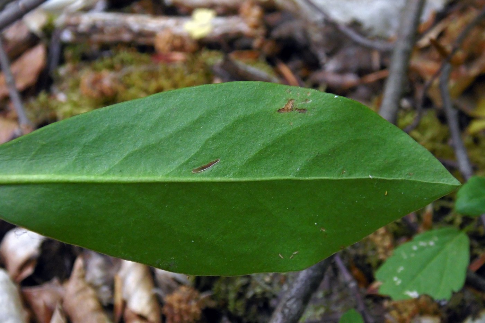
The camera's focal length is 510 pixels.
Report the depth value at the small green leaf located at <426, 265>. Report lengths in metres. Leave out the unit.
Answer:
0.137
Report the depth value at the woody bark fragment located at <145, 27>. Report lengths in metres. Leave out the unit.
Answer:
0.207
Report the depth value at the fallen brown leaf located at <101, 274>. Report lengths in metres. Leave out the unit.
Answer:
0.153
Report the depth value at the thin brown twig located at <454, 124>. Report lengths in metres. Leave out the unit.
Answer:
0.162
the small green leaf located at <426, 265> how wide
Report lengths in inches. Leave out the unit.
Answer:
0.7
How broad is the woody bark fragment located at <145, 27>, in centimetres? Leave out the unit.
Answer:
1.1
